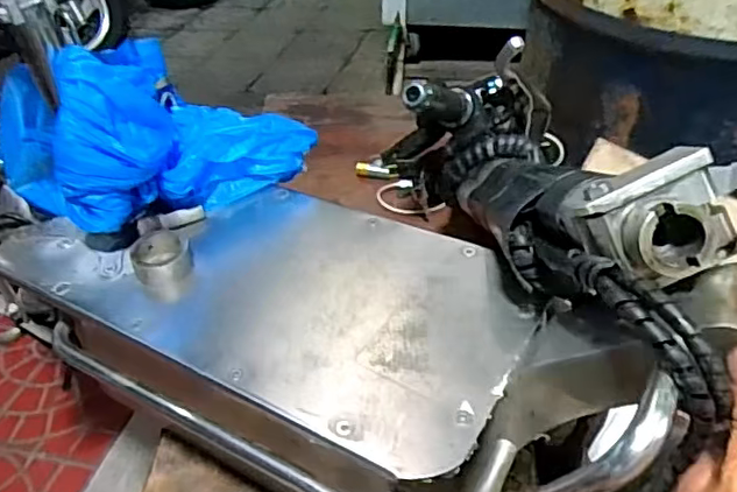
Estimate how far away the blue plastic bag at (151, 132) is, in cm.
59.9
